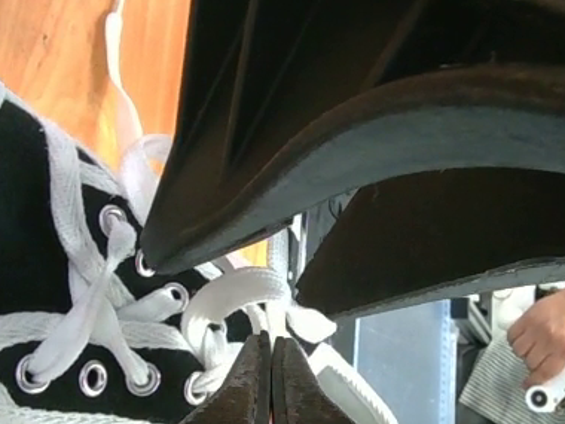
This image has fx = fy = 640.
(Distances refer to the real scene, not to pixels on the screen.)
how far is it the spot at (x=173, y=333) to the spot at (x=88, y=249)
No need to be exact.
About 0.03 meters.
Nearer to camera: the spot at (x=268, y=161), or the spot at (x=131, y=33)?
The spot at (x=268, y=161).
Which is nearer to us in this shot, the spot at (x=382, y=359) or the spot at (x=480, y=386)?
The spot at (x=382, y=359).
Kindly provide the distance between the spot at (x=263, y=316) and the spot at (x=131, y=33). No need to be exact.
About 0.14 meters.
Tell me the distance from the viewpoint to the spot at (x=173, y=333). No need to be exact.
About 0.17 meters.
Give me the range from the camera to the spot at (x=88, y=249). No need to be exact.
About 0.15 meters.
